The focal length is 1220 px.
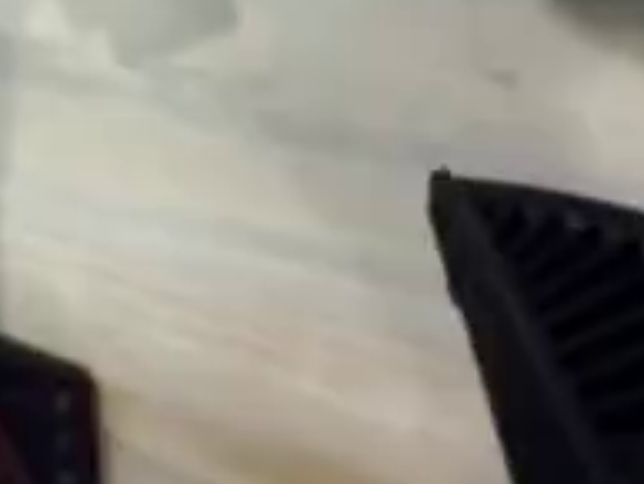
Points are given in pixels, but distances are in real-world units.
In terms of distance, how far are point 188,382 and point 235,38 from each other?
0.154 m

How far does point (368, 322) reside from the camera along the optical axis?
1.511ft

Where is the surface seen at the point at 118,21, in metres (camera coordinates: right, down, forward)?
(-0.079, -0.086, 0.467)

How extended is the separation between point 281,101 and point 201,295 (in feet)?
0.317

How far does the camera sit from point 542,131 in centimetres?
39.9

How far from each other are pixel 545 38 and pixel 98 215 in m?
0.211

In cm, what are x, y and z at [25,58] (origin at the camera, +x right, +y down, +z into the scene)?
(-12.5, -7.7, 50.0)

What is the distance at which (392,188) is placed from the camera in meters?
0.434

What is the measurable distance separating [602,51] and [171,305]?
0.212 m

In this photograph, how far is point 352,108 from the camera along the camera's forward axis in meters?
0.430

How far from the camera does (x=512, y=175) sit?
1.344 feet

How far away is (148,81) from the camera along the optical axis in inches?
18.58

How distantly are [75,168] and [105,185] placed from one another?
17 millimetres

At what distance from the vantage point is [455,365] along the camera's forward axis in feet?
1.470

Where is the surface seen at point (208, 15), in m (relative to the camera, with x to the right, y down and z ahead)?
(-0.042, -0.084, 0.445)

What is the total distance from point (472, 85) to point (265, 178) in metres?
0.093

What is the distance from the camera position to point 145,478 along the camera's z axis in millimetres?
553

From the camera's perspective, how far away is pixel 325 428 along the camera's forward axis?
1.606 feet
